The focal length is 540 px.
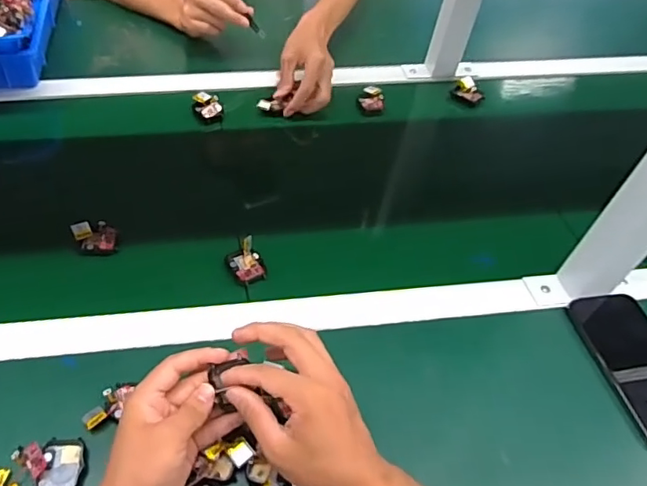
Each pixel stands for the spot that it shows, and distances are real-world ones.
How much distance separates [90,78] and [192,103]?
165 mm

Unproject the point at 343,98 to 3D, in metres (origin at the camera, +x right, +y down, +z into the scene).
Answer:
(0.025, -0.211, 0.802)

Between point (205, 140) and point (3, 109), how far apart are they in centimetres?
51.3

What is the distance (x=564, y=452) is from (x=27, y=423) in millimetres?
473

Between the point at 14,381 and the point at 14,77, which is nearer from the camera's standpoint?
the point at 14,381

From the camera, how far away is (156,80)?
783 millimetres

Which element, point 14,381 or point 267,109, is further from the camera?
point 267,109

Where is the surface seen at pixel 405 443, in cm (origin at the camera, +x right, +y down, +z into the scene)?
(7.2, 18.5, 51.3)

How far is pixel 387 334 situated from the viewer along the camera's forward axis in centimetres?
55.6

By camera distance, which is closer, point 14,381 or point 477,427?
point 14,381

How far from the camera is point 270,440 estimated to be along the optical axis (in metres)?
0.39

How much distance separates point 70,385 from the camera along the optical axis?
0.47 meters

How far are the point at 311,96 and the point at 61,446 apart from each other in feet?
1.79

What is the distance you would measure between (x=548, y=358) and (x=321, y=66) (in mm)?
469

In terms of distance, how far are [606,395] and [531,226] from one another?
0.802 ft

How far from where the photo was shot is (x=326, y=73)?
2.526ft

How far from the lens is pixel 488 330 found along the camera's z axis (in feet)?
1.85

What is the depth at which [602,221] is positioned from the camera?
569mm

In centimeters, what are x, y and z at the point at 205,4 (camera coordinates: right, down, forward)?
(-17.9, -35.6, 79.2)

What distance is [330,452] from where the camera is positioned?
378 millimetres

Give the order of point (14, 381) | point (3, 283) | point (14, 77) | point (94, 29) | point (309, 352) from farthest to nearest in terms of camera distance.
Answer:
1. point (94, 29)
2. point (14, 77)
3. point (3, 283)
4. point (14, 381)
5. point (309, 352)

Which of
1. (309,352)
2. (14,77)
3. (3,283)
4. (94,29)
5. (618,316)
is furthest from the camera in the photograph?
(94,29)

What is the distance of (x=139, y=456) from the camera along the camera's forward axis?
1.198ft
